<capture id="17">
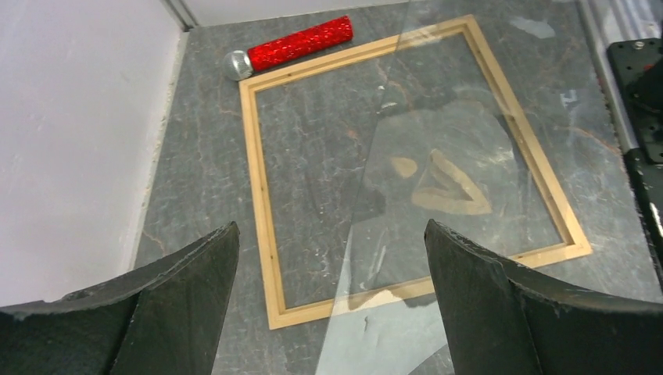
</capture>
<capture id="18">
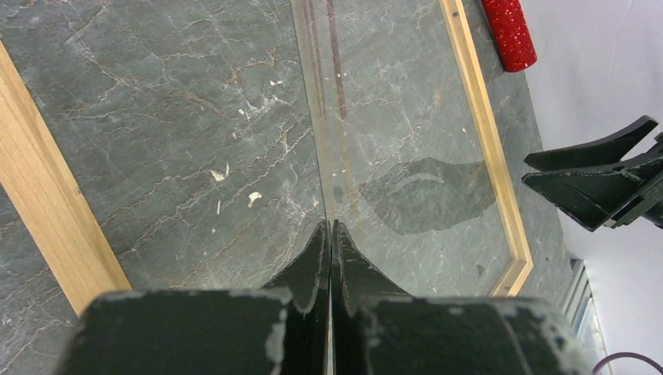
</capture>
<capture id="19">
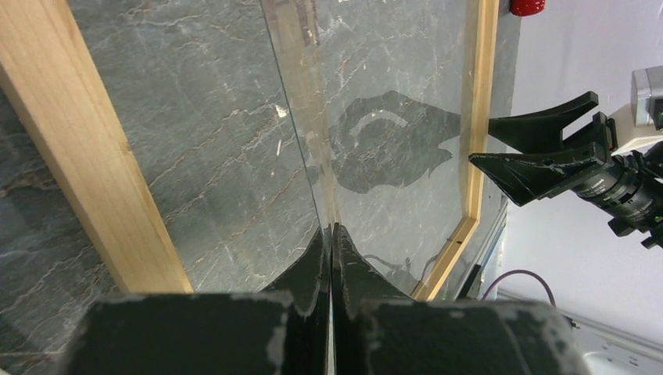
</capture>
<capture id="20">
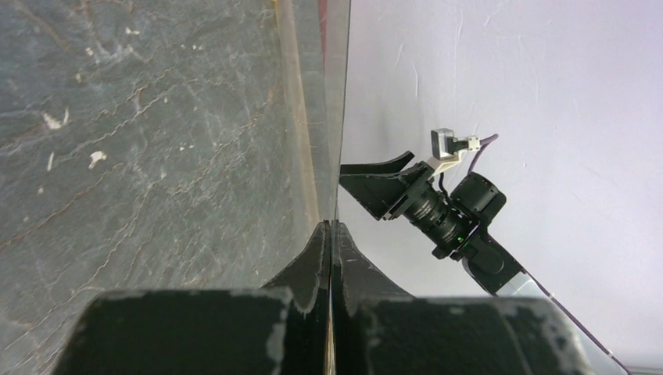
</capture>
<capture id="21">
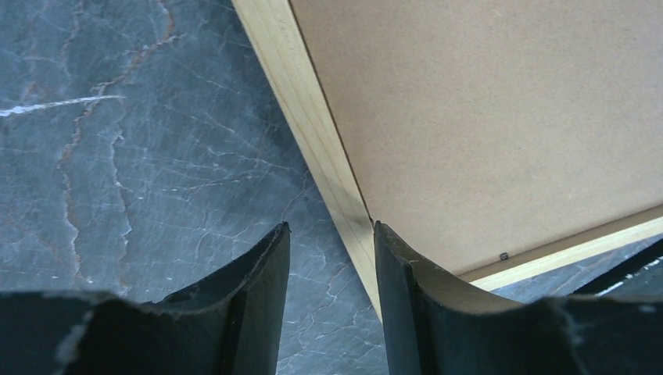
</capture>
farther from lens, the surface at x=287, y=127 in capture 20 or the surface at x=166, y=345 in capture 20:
The surface at x=287, y=127 in capture 20
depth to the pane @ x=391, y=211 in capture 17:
48 cm
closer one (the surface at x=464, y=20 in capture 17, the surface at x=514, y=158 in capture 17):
The surface at x=514, y=158 in capture 17
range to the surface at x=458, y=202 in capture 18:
36 cm
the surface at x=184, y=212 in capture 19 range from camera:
13 cm
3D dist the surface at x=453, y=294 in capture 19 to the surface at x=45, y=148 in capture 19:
50 cm
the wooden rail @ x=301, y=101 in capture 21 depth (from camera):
12 cm
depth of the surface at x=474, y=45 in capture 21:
12 cm
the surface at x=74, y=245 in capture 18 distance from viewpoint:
14 cm
